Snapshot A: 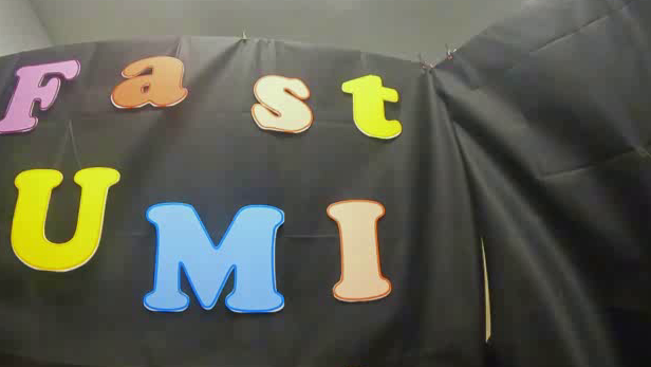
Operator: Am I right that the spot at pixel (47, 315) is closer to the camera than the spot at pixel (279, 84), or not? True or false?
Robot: True
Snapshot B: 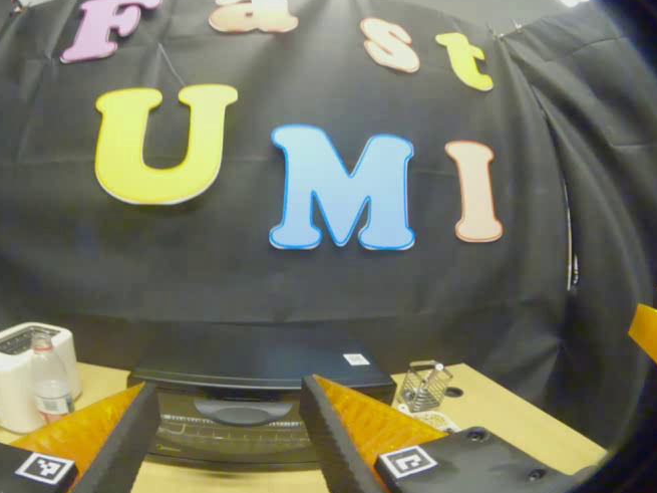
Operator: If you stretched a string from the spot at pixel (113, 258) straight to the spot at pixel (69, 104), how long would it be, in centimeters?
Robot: 50.4
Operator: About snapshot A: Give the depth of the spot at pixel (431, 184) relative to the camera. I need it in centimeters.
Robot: 94.0
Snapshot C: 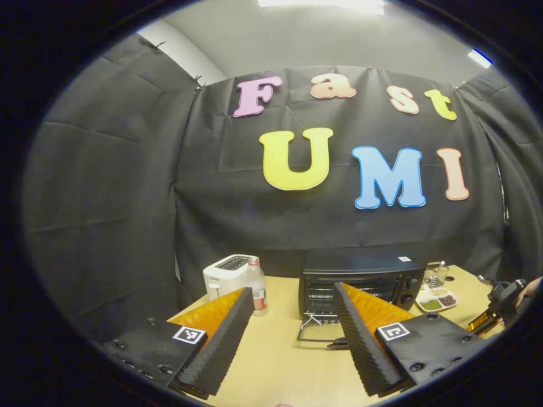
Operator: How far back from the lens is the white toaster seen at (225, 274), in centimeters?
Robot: 50.3
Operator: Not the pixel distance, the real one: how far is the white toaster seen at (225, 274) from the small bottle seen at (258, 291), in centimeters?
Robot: 11.6
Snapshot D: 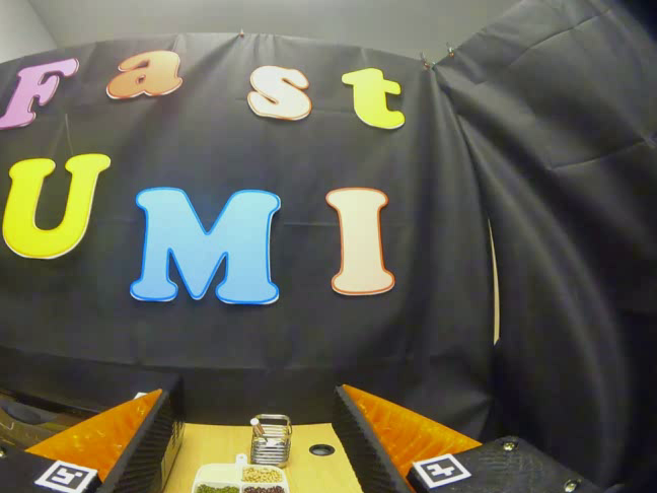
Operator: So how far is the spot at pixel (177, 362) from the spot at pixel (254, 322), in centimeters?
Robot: 19.2
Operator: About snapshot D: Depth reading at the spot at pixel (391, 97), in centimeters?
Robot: 89.7
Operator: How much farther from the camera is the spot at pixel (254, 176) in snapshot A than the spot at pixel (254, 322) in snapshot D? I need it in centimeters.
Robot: 17.7
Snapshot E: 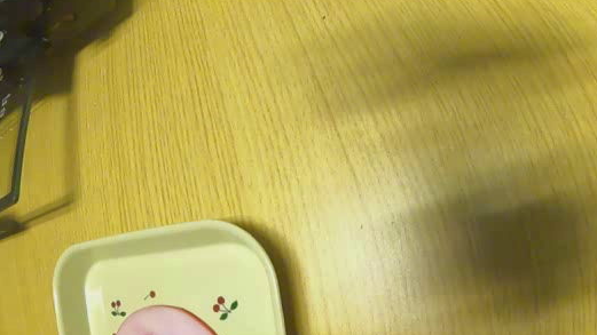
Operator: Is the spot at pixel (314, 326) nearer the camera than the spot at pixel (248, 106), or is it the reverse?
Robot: spot at pixel (314, 326)
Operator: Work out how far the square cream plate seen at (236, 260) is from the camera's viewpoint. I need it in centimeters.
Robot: 16.1
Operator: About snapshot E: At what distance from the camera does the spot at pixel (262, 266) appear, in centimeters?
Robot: 15.1
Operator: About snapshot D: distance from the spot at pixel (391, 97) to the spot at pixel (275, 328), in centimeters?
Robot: 81.7
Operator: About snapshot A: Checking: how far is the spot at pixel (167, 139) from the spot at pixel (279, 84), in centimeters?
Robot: 38.6
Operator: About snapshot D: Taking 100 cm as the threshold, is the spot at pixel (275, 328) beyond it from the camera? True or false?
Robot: False
